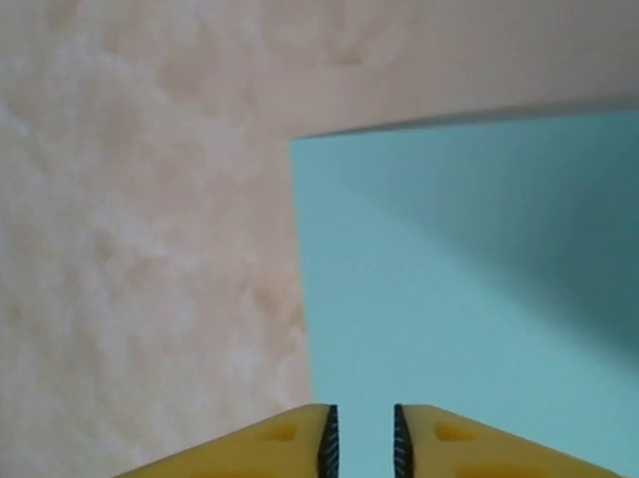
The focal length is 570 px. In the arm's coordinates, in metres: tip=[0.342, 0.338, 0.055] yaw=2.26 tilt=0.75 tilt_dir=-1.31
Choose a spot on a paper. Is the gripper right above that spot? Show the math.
Paper: at (494, 283)
Going straight down, the gripper lands at: (490, 351)
Error right in the picture ≈ 0.000 m
Error up in the picture ≈ 0.016 m
Picture right, in the arm's axes = (cos(yaw), sin(yaw)) = (cos(2.26), sin(2.26)) = (-0.636, 0.772)
Picture up, in the arm's axes = (-sin(yaw), cos(yaw)) = (-0.772, -0.636)
Move = error right × picture right + error up × picture up = 0.000 × (-0.636, 0.772) + 0.016 × (-0.772, -0.636) = (-0.012, -0.010) m
Target = tip + move = (0.342, 0.338) + (-0.012, -0.010) = (0.330, 0.328) m
Length of the move = √((-0.012)² + (-0.010)²) = 0.016 m
Lined up (within 0.02 m)? 0.016 < 0.02, so yes
